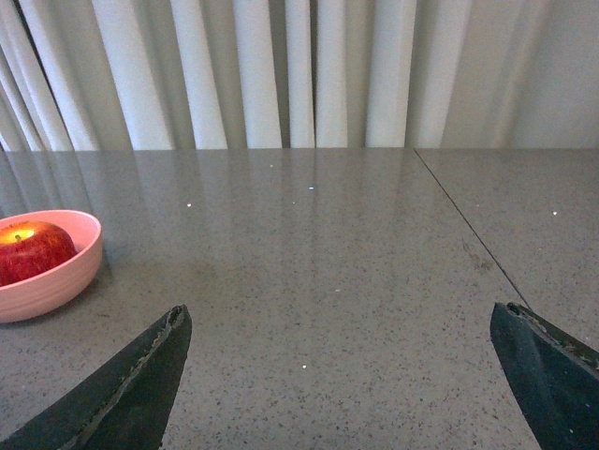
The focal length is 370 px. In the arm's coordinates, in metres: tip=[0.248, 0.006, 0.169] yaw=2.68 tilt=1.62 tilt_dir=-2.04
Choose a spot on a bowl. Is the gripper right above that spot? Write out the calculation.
Bowl: at (52, 277)
Going straight down, the gripper lands: below the picture
Error right in the picture ≈ -0.199 m
Error up in the picture ≈ 0.152 m
Picture right, in the arm's axes = (cos(yaw), sin(yaw)) = (cos(2.68), sin(2.68)) = (-0.895, 0.445)
Picture up, in the arm's axes = (-sin(yaw), cos(yaw)) = (-0.445, -0.895)
Move = error right × picture right + error up × picture up = -0.199 × (-0.895, 0.445) + 0.152 × (-0.445, -0.895) = (0.110, -0.225) m
New position = tip + move = (0.248, 0.006) + (0.110, -0.225) = (0.358, -0.219) m
Length of the move = √(0.110² + (-0.225)²) = 0.250 m
Lined up (within 0.02 m)? 0.250 ≥ 0.02, so no
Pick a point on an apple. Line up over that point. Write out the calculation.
Apple: at (33, 249)
Going straight down, the gripper lands: below the picture
Error right in the picture ≈ -0.228 m
Error up in the picture ≈ 0.179 m
Picture right, in the arm's axes = (cos(yaw), sin(yaw)) = (cos(2.68), sin(2.68)) = (-0.895, 0.445)
Picture up, in the arm's axes = (-sin(yaw), cos(yaw)) = (-0.445, -0.895)
Move = error right × picture right + error up × picture up = -0.228 × (-0.895, 0.445) + 0.179 × (-0.445, -0.895) = (0.124, -0.262) m
New position = tip + move = (0.248, 0.006) + (0.124, -0.262) = (0.372, -0.256) m
Length of the move = √(0.124² + (-0.262)²) = 0.290 m
Lined up already (within 0.02 m)? 0.290 ≥ 0.02, so no
